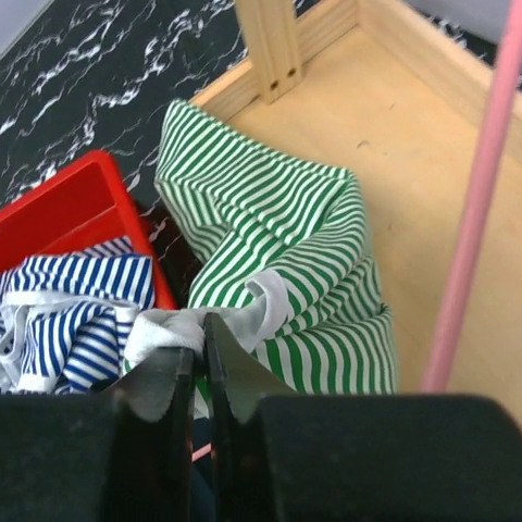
- Relative to the TCP, is the blue-and-white striped garment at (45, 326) off to the right? True or false?
- false
- Going 7.3 centimeters along the direction the fingers point: short of the blue-and-white striped garment still? True or false?
- true
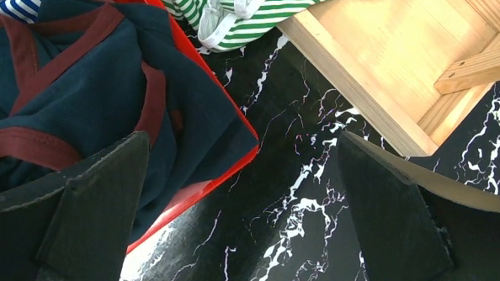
- Relative to the TCP, is the navy garment at (106, 76) off to the right? True or false?
- false
- Going 10 centimeters along the direction the fingers point: short of the navy garment at (106, 76) still? True or false?
- false
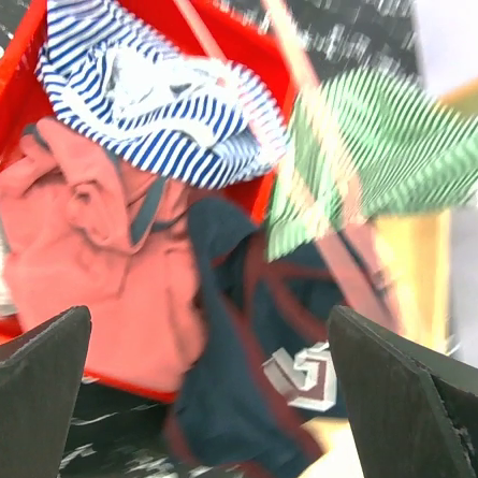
- Relative to the TCP, is the blue-and-white striped garment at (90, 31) off to the right? True or false?
- false
- Going 28 centimeters along the direction the fingers point: short of the blue-and-white striped garment still? True or false?
- true
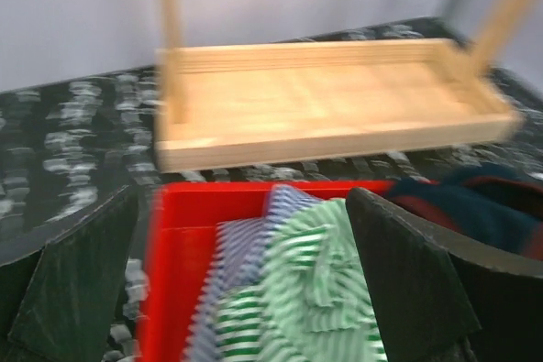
- Relative to the TCP, is the red tray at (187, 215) off to the right? True or false?
- false
- Going 30 centimeters along the direction the fingers point: short of the red tray still? True or false?
- false
